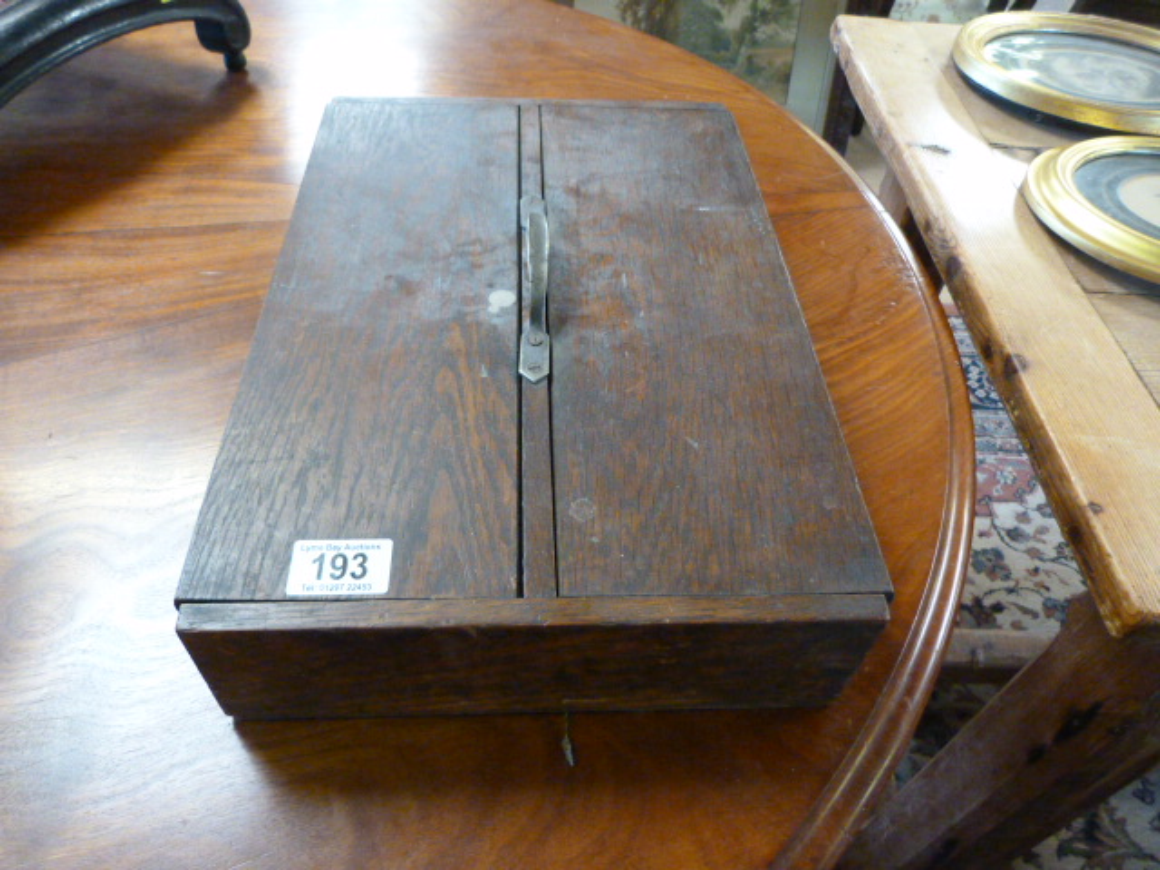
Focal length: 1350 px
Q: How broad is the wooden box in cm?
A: Something like 33.0 cm.
